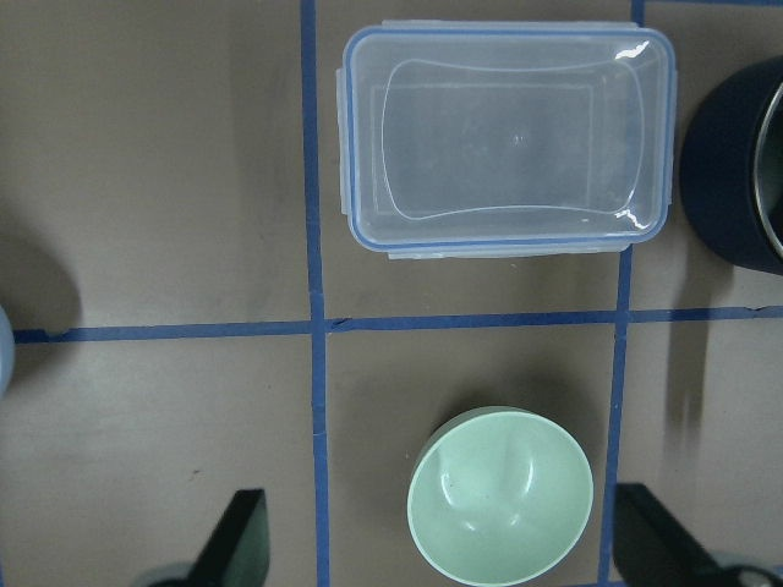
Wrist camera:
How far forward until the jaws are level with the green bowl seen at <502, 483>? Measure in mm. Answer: Approximately 284 mm
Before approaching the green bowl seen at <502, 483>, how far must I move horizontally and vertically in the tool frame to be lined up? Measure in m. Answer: Right 0.074 m, down 0.127 m
